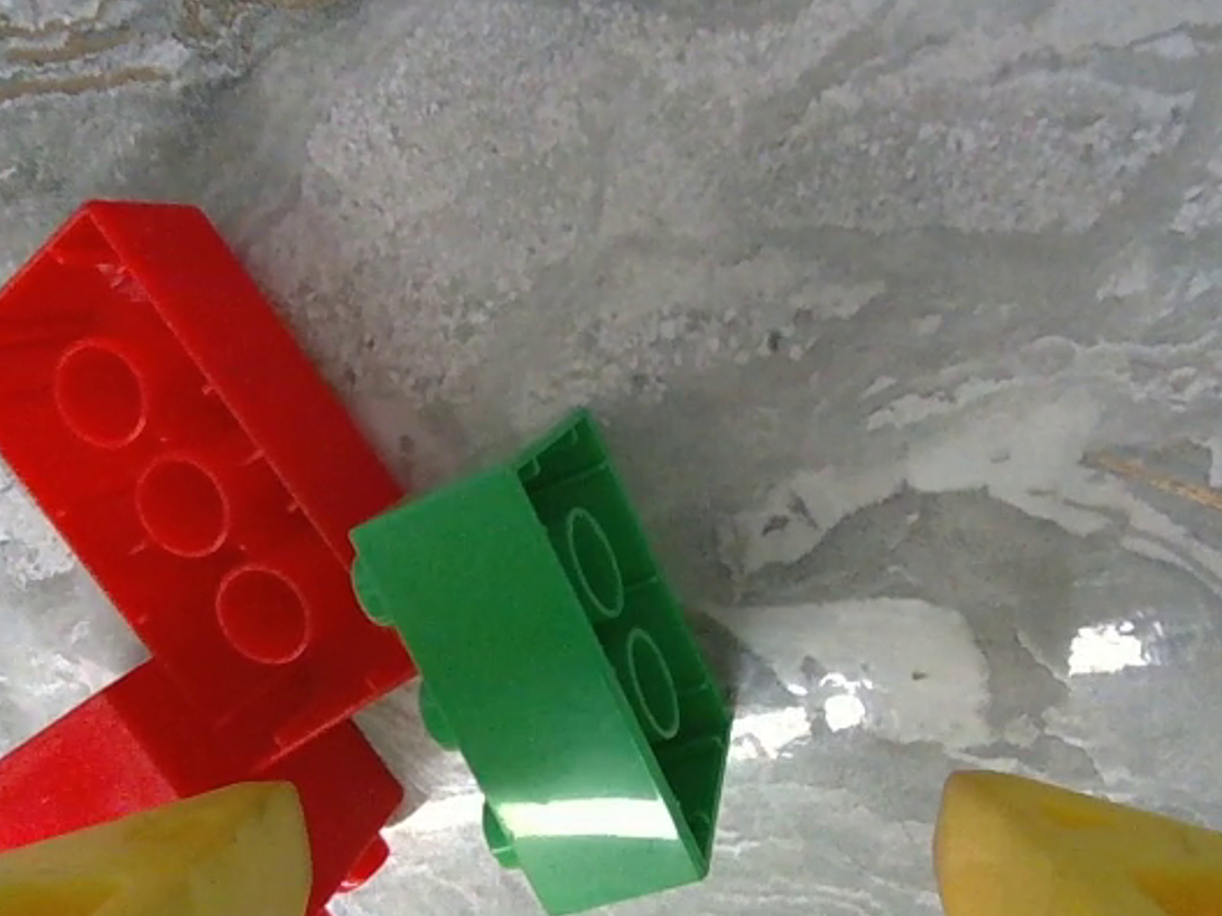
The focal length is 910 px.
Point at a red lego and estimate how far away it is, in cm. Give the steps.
Position in the image: (133, 374)
Opposite edges: (39, 251), (374, 696)
Span in the image = sqrt((374 - 39)**2 + (696 - 251)**2) = 557 px
Actual span ~ 6.3 cm
Depth = focal length * actual span / span in the image = 910 * 6.3 / 557 = 10.3 cm
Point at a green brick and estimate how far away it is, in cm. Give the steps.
Position in the image: (571, 687)
Opposite edges: (462, 481), (665, 887)
Span in the image = sqrt((665 - 462)**2 + (887 - 481)**2) = 454 px
Actual span ~ 4.7 cm
Depth = focal length * actual span / span in the image = 910 * 4.7 / 454 = 9.4 cm
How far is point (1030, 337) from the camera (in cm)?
10.2
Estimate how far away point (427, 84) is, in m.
0.11
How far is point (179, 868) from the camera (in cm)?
7.1
